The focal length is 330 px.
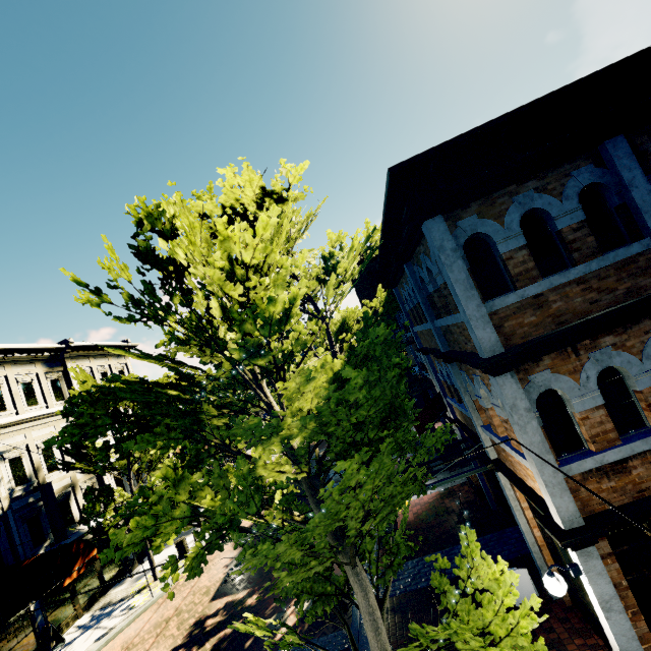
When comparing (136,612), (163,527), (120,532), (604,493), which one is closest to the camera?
(120,532)

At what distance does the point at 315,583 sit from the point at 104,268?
6.33 meters

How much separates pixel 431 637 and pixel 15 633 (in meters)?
19.7

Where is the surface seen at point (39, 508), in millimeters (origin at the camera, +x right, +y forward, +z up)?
(-14226, 16172, -9071)

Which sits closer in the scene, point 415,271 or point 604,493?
point 604,493

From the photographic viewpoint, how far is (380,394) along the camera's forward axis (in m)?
4.21

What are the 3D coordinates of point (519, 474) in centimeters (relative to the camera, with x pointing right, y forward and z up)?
(402, 675, -309)

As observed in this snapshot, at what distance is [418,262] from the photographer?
7695 mm

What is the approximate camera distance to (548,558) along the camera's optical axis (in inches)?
294

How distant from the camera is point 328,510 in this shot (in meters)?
3.93

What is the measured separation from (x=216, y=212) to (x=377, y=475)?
40.1 ft

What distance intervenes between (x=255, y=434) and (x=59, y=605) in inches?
801

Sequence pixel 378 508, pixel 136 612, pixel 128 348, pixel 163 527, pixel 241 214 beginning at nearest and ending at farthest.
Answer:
pixel 163 527
pixel 378 508
pixel 241 214
pixel 136 612
pixel 128 348

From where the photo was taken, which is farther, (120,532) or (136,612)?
(136,612)

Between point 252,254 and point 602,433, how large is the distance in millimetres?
5955

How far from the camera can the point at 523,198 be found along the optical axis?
541cm

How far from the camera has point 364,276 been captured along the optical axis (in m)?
26.4

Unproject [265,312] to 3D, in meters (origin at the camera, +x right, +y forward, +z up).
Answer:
(-0.80, 4.38, 0.17)

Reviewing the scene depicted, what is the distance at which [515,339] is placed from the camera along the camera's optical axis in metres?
5.35

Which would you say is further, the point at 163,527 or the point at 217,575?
the point at 217,575

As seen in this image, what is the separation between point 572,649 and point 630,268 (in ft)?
24.7

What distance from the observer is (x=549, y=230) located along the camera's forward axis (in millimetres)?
5523

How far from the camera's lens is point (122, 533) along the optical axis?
10.3 feet
